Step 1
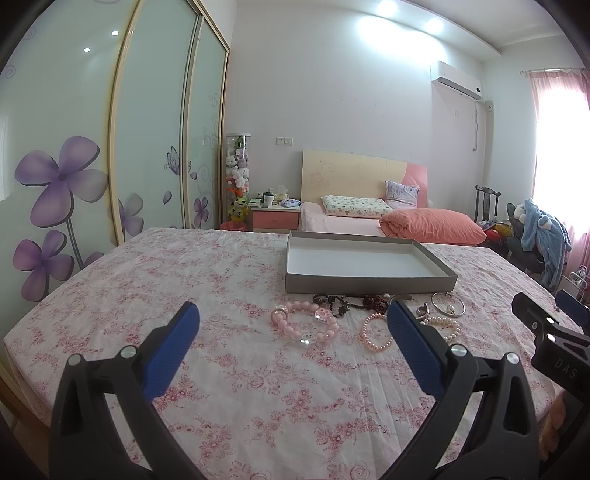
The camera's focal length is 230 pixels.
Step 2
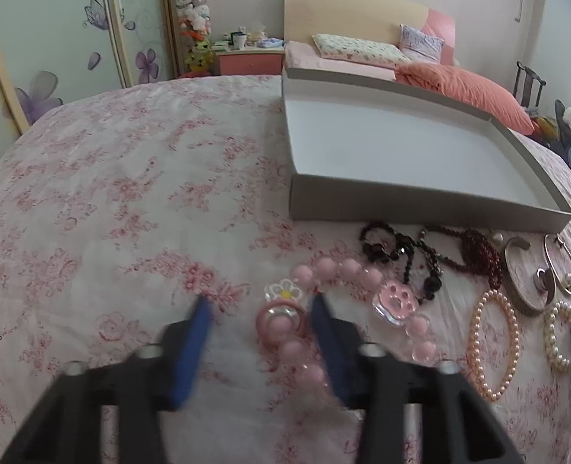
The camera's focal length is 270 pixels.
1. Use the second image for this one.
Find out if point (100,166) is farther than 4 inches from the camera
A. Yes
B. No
A. Yes
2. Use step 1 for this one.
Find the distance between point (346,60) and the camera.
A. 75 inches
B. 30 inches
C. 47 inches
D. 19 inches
A. 75 inches
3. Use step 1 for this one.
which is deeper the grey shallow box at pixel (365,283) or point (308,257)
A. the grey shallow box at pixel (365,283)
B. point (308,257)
B. point (308,257)
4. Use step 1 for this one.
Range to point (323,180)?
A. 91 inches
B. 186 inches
A. 91 inches
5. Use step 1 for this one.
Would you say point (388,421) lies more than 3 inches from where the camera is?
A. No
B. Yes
B. Yes
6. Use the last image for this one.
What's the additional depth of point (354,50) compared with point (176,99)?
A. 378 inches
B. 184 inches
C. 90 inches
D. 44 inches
D. 44 inches
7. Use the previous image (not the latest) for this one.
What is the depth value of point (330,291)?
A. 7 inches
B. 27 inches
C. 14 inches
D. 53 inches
C. 14 inches
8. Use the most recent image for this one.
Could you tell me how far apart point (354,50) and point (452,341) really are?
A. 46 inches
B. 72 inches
B. 72 inches
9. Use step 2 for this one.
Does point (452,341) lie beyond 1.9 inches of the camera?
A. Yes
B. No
A. Yes
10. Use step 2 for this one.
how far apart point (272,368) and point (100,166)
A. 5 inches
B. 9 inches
B. 9 inches
